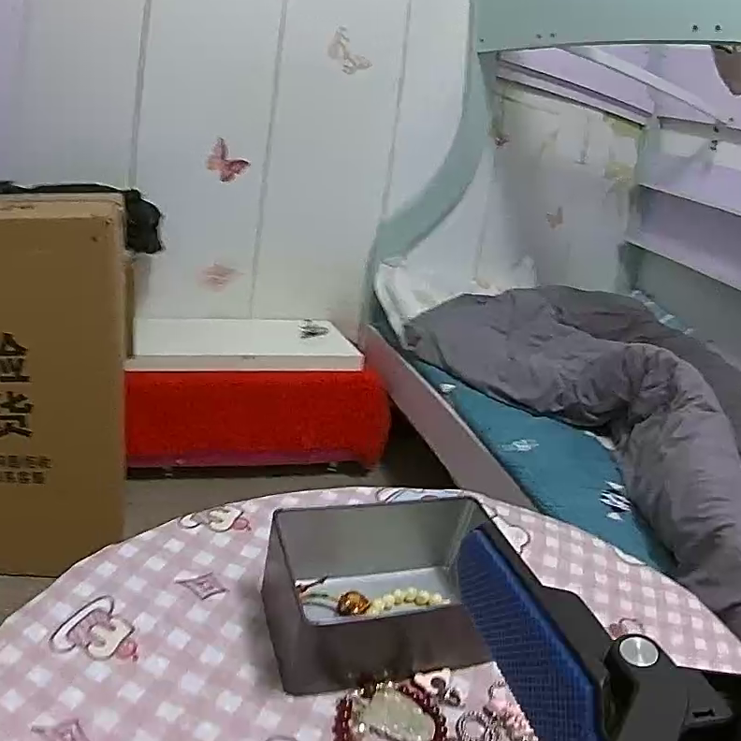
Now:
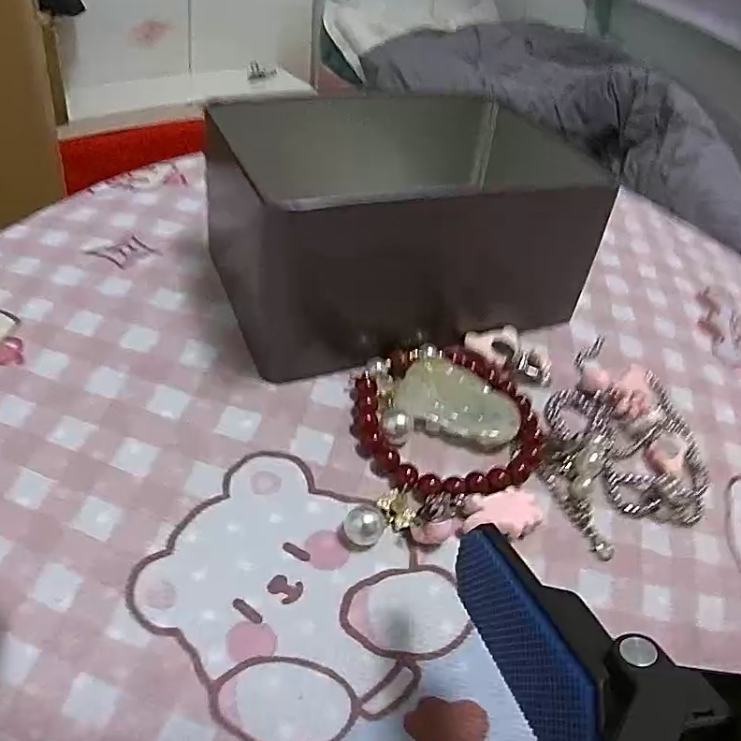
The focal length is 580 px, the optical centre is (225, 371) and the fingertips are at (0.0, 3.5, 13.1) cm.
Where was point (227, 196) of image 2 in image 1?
[278, 572]
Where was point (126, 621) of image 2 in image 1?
out of view
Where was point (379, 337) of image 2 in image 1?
[360, 674]
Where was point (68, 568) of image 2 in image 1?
out of view
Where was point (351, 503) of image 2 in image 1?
out of view
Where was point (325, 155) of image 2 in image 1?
[347, 544]
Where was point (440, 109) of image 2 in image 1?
[431, 514]
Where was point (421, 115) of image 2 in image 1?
[417, 519]
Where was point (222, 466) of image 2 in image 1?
out of view
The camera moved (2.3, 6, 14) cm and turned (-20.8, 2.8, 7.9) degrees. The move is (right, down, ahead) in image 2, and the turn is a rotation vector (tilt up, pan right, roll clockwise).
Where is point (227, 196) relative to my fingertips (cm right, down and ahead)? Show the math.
Match in image 1: (278, 572)
Lens distortion: too large to triangulate
Depth by eye: about 19.7 cm
Right of the camera: about 0.1 cm
Down from the camera: about -6.1 cm
From the fingertips = (right, down, depth) - fingertips = (0.1, -6.1, 19.7) - (0.0, 3.5, 13.1) = (0.1, -9.6, 6.6) cm
Between the fingers? no
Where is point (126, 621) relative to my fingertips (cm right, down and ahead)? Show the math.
Match in image 1: out of view, so can't triangulate
Depth by eye: about 13.7 cm
Right of the camera: about -2.5 cm
Down from the camera: about 6.4 cm
From the fingertips = (right, down, depth) - fingertips = (-2.5, 6.4, 13.7) - (0.0, 3.5, 13.1) = (-2.5, 2.9, 0.6) cm
Between the fingers? no
